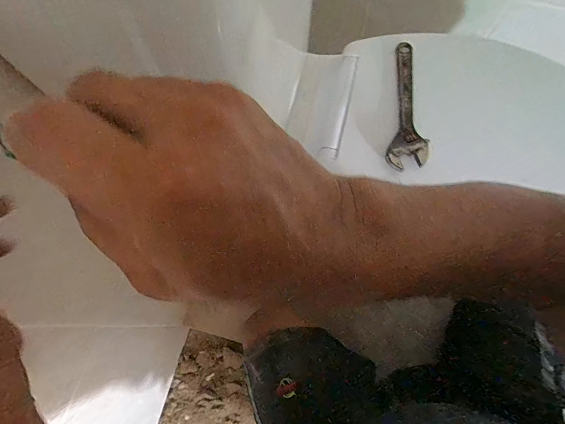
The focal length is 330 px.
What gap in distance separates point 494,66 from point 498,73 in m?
0.031

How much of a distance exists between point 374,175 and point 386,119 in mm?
80

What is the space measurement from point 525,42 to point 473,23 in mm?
187

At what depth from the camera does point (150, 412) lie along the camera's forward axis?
75.6 centimetres

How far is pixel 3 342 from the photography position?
0.667 feet

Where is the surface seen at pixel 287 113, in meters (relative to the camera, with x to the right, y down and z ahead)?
(0.006, -0.137, 0.461)

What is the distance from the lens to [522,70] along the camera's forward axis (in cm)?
54.7

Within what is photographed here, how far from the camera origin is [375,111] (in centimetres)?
43.7

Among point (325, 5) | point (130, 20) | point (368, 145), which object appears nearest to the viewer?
point (130, 20)

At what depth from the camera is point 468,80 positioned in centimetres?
68.7

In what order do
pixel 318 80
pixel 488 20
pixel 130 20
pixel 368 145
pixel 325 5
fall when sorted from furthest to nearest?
pixel 325 5
pixel 488 20
pixel 318 80
pixel 368 145
pixel 130 20

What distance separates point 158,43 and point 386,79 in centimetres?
33.2

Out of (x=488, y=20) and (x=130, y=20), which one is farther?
(x=488, y=20)

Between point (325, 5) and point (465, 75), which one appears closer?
point (465, 75)

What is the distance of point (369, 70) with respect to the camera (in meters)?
0.452

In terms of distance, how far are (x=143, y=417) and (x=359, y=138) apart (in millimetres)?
759

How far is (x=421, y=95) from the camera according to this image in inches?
34.86

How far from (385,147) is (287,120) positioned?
0.139 m

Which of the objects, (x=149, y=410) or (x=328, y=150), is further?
(x=149, y=410)

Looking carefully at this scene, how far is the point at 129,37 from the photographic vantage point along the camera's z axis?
0.673 feet

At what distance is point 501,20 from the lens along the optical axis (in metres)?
0.611

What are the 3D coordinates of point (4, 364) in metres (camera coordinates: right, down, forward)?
(-0.167, 0.092, 0.201)

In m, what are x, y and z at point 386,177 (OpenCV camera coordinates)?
(0.129, -0.043, 0.411)
